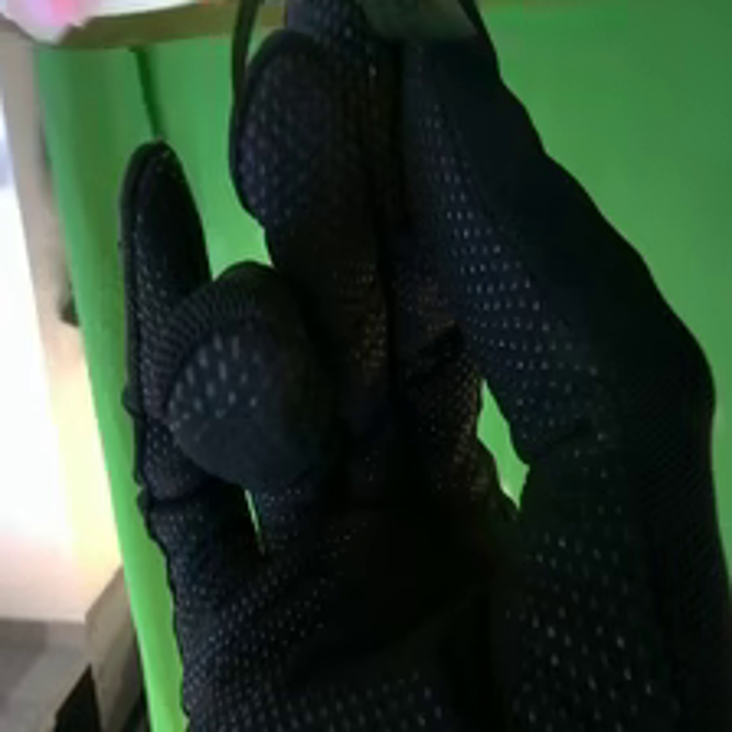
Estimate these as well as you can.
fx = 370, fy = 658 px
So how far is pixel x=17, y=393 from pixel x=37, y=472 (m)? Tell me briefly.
Estimated: 0.28 metres.
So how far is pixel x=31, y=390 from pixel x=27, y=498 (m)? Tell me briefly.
Estimated: 0.40 metres.
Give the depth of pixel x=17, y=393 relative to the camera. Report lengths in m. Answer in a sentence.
I'd say 2.14 metres.
